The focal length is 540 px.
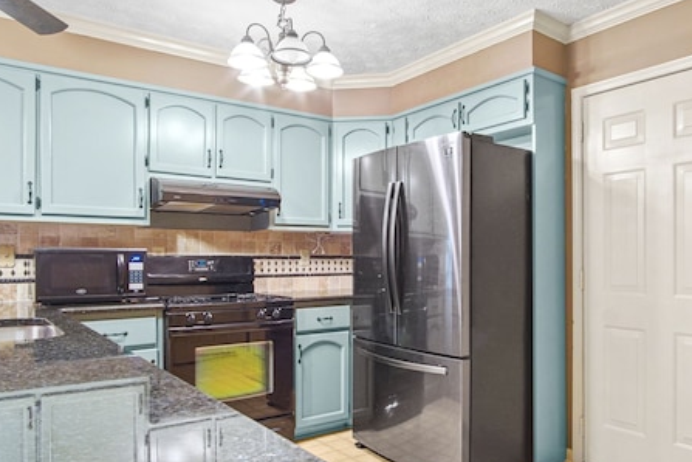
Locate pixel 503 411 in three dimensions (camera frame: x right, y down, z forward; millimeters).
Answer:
(818, 934, 2691)

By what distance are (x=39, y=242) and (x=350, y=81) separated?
2272 mm

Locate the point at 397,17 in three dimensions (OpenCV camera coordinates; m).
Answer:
(0.28, -1.15, 2.99)

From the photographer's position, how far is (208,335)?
295 cm

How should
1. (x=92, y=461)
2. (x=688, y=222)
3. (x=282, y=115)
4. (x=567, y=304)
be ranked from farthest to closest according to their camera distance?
1. (x=282, y=115)
2. (x=567, y=304)
3. (x=688, y=222)
4. (x=92, y=461)

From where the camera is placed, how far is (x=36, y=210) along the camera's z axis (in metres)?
2.88

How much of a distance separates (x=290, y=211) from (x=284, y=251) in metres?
0.39

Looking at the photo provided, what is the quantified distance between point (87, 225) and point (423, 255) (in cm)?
199

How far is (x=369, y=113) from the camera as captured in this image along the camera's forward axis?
3926 millimetres

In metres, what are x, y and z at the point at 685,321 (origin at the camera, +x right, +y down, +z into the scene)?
(1.60, 0.43, 2.46)

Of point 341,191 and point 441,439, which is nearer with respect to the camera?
point 441,439

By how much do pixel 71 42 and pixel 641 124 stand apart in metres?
3.05

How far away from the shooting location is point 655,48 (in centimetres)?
267

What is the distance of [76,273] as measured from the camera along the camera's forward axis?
2.94 m

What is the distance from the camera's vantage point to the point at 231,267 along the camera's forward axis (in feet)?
11.8

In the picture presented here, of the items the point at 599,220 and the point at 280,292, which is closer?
the point at 599,220

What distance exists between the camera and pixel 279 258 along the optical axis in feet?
12.8

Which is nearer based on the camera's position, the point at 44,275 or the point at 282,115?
the point at 44,275

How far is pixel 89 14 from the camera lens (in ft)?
9.90

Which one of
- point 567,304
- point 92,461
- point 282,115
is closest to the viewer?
point 92,461

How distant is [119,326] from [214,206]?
1.00 metres

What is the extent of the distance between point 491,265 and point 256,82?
1459 millimetres

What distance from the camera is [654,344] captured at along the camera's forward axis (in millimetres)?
2570
